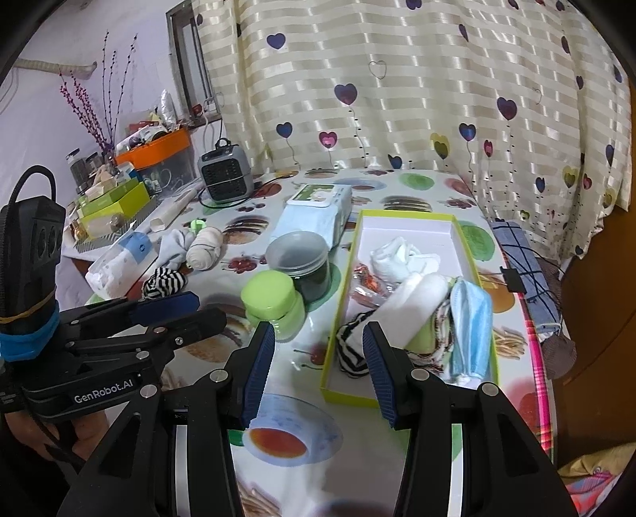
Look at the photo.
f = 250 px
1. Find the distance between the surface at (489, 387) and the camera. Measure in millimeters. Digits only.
62
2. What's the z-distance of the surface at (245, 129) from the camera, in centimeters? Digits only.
61.7
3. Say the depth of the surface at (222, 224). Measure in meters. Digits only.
0.474
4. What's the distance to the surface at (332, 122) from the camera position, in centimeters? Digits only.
58.8
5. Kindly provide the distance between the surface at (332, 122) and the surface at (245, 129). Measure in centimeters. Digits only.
25.4
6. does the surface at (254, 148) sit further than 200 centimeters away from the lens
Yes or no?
No
